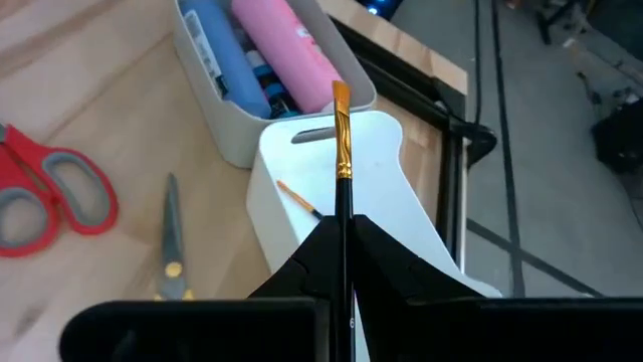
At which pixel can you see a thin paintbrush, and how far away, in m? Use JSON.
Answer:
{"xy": [342, 151], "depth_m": 0.119}

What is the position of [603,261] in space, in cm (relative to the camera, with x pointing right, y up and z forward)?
(167.3, -48.4, 191.8)

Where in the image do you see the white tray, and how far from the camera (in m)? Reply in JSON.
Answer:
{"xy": [402, 191], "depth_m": 0.300}

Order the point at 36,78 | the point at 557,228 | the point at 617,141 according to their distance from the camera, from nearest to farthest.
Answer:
1. the point at 36,78
2. the point at 557,228
3. the point at 617,141

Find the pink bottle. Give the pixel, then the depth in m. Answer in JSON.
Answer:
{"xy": [282, 50], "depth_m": 0.309}

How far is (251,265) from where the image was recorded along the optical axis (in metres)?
0.26

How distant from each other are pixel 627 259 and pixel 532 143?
0.90m

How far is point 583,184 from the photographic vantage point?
7.435ft

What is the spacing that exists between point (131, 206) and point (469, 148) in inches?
15.86

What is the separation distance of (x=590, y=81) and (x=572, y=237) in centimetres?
236.8

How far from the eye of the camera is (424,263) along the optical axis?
73 mm

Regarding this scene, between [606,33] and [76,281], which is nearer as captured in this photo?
[76,281]

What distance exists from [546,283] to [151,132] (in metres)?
1.95

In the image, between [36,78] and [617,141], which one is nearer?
[36,78]

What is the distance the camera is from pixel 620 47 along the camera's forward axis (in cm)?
393.3

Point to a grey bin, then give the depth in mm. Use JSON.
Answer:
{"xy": [216, 116], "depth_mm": 276}

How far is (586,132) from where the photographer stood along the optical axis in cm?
271.6

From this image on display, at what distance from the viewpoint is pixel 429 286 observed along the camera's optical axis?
6.3 cm

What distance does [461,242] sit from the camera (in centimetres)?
35.1

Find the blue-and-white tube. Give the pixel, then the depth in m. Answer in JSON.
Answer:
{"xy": [216, 50], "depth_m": 0.292}

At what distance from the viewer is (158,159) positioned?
0.27 meters

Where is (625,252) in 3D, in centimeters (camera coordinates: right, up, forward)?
(192.8, -46.0, 205.2)
